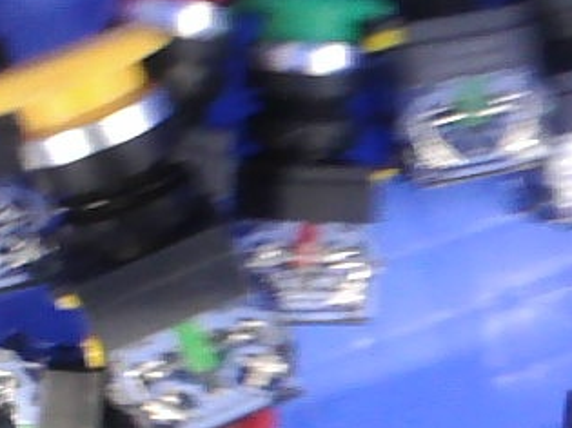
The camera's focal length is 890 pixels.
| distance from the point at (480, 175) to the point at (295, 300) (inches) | 2.2 |
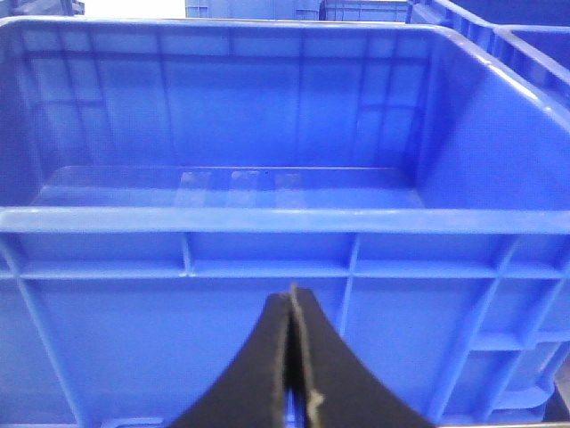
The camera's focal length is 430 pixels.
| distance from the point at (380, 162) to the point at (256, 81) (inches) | 6.4 |
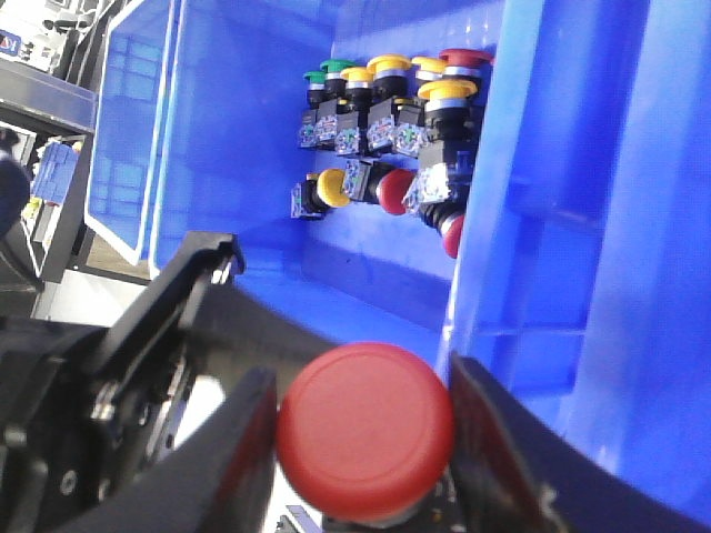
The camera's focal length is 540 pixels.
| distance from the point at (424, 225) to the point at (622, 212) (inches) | 10.9 |
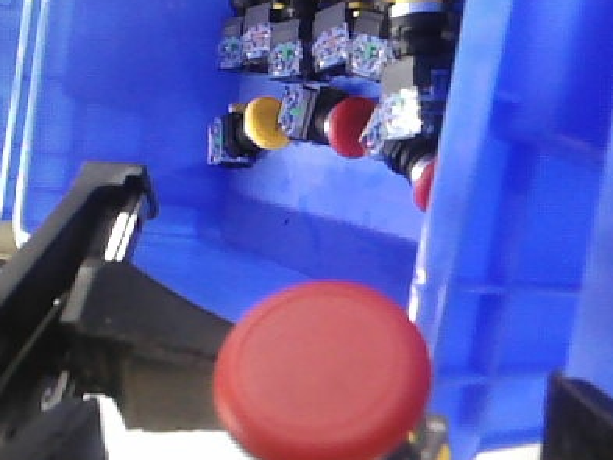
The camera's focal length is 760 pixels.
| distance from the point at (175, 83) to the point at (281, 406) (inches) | 18.8 |
